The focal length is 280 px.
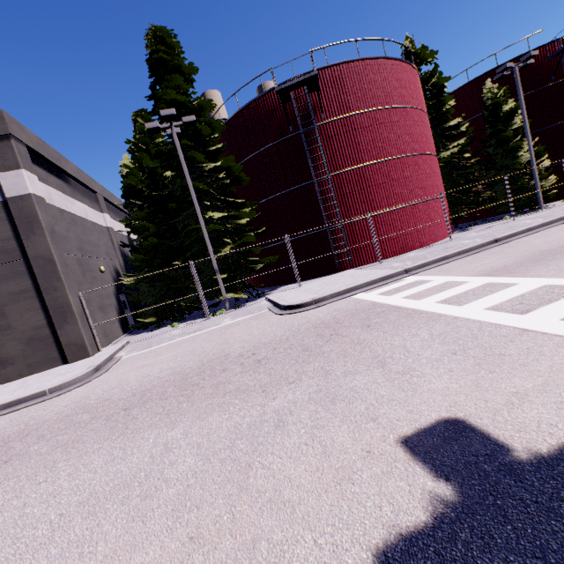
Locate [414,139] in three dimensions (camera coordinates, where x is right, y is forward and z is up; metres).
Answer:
(8.83, 18.78, 9.48)

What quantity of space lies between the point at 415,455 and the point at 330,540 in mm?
1196

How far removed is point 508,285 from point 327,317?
15.7 feet

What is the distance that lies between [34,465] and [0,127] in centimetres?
1372

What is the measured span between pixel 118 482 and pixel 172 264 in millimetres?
15205

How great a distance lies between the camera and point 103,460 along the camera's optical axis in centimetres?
450

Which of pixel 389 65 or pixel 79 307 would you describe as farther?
pixel 389 65

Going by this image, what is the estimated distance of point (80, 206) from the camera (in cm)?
1717

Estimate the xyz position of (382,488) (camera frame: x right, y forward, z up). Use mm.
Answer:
(941, 2652, -1944)

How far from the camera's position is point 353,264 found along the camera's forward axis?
1825 cm

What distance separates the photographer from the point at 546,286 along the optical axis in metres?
6.35

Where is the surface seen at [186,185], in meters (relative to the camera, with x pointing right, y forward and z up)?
(-5.65, 16.67, 5.70)

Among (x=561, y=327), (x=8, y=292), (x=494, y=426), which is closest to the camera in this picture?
(x=494, y=426)

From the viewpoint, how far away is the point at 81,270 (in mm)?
14727

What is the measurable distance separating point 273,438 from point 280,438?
11 cm

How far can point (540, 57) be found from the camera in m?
22.5

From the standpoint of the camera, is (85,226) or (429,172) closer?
(85,226)

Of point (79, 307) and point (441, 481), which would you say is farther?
point (79, 307)

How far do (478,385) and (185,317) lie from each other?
51.8 ft

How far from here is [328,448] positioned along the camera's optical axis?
132 inches

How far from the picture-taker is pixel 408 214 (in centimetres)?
1836

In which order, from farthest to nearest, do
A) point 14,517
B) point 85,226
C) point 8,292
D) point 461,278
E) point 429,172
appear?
point 429,172 → point 85,226 → point 8,292 → point 461,278 → point 14,517

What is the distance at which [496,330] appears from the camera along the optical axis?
5.01 m
